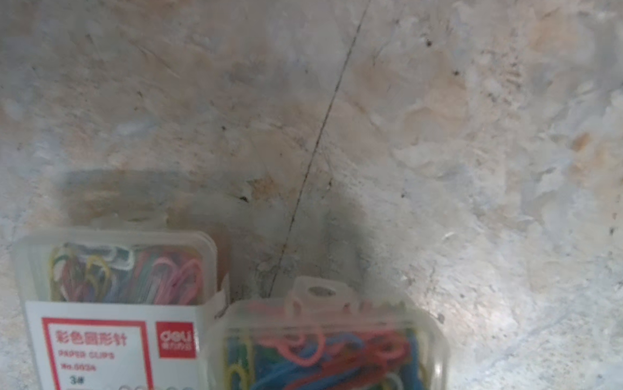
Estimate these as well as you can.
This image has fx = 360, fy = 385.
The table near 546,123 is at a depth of 10.6 cm.
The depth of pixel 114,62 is 11.2 cm.
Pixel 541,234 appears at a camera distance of 11.2 cm.
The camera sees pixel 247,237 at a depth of 11.8 cm.
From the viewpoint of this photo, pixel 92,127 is 11.5 cm away.
